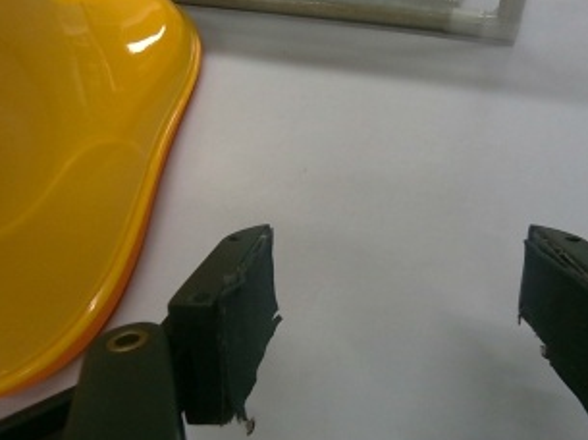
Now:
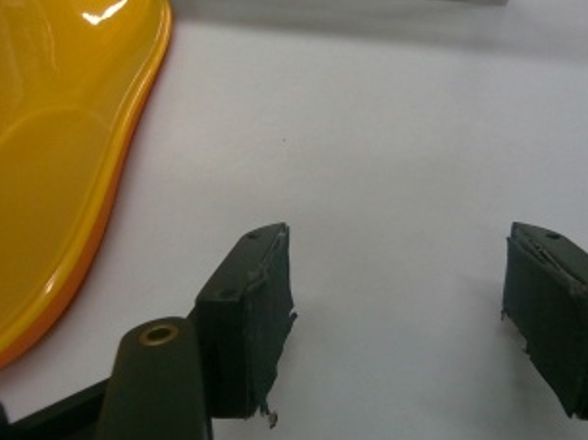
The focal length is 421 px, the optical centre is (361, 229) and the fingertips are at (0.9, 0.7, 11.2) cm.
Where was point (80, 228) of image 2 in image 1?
[120, 250]
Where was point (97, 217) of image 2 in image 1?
[135, 239]
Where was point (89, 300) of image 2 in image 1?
[126, 316]
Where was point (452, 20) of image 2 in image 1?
[462, 59]
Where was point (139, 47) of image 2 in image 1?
[172, 78]
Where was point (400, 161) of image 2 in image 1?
[414, 189]
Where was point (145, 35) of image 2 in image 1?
[177, 67]
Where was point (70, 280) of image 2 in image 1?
[111, 298]
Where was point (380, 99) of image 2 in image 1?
[396, 132]
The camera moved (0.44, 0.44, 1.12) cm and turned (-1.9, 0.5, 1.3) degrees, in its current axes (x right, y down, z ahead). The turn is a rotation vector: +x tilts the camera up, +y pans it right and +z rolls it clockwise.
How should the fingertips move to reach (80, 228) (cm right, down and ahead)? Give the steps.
Match in image 1: (120, 250)
Lens distortion: small
Without the rotation = (120, 250) rotated by (1.9, -0.5, -1.3) degrees = (116, 242)
Shift in x = 116 - 80 = 36 px
Pixels from centre = 116 - 361 = -245 px
Depth = (focal length * move right - pixels from centre * move ahead) / shift = (421 * 0.44 - (-245) * 1.12) / 36 = (185.24 - (-274.4)) / 36 = 459.64 / 36 = 12.8 cm
Right of the camera: about -8.7 cm
Down from the camera: about 0.0 cm
Offset = (right, down, depth) - fingertips = (-8.7, 0.0, 12.8) - (0.9, 0.7, 11.2) = (-9.6, -0.7, 1.6) cm
Would closing now pinch that exact spot? no
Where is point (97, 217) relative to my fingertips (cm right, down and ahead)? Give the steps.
Match in image 1: (135, 239)
Lens distortion: small
Without the rotation = (135, 239) rotated by (1.9, -0.5, -1.3) degrees = (130, 230)
Shift in x = 130 - 97 = 33 px
Pixels from centre = 130 - 361 = -231 px
Depth = (focal length * move right - pixels from centre * move ahead) / shift = (421 * 0.44 - (-231) * 1.12) / 33 = (185.24 - (-258.72)) / 33 = 443.96 / 33 = 13.5 cm
Right of the camera = (x - centre x) * depth / focal length = (97 - 361) * 13.5 / 421 = -8.5 cm
Down from the camera = (y - centre y) * depth / focal length = (217 - 229) * 13.5 / 421 = -0.4 cm
Offset = (right, down, depth) - fingertips = (-8.5, -0.4, 13.5) - (0.9, 0.7, 11.2) = (-9.4, -1.1, 2.3) cm
Would closing now pinch that exact spot? no
